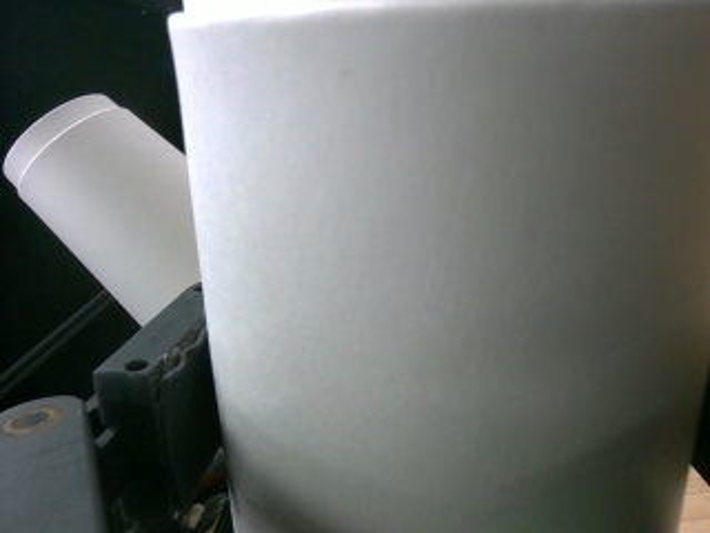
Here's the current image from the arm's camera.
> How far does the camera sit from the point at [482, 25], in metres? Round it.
Close to 0.04 metres.
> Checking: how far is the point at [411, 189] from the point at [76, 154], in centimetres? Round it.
About 23 centimetres, straight-line.
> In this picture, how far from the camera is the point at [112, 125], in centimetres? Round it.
Around 24 centimetres.
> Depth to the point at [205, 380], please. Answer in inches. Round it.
Somewhere near 3 inches.
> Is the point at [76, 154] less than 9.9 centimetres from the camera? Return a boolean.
False
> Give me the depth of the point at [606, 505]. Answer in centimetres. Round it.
6 centimetres or so.
